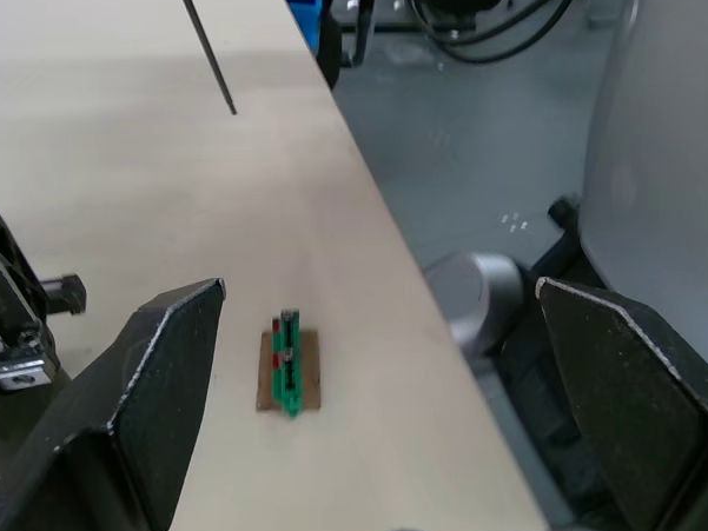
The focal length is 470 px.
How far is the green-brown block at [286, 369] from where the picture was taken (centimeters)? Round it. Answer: 21 cm
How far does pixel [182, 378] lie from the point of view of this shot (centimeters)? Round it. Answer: 8 cm
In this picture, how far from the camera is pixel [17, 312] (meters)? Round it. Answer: 0.13 m
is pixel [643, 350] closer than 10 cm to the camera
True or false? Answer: true
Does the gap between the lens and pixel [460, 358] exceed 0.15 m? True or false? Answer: true
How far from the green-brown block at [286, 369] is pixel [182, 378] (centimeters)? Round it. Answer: 13 cm
